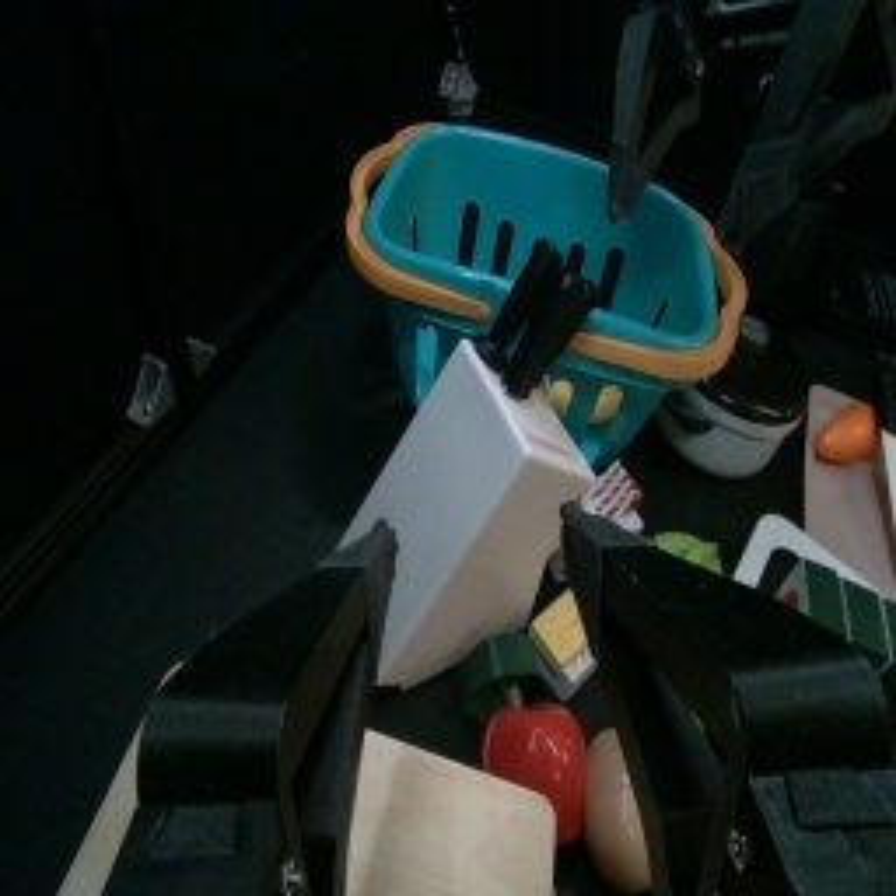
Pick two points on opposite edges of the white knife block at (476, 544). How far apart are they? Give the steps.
Physical size ≈ 9.9 cm
Edges: (377, 485), (536, 580)
Size in the image = √((536 - 377)² + (580 - 485)²) = 185 px
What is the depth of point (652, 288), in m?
0.45
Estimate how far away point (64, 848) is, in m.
0.25
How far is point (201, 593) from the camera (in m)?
0.33
